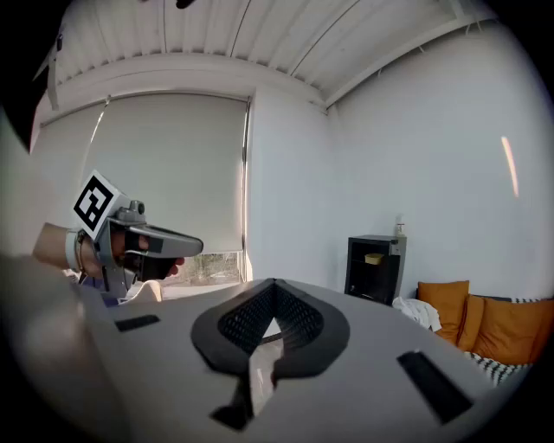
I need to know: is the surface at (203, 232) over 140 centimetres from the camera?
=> Nope.
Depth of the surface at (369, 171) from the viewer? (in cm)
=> 109.6 centimetres.
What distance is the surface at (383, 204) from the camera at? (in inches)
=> 39.3 inches.
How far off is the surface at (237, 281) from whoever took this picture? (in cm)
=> 138.6 centimetres.
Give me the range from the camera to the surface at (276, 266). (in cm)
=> 106.6 centimetres.
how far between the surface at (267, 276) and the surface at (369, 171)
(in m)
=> 1.366 metres.
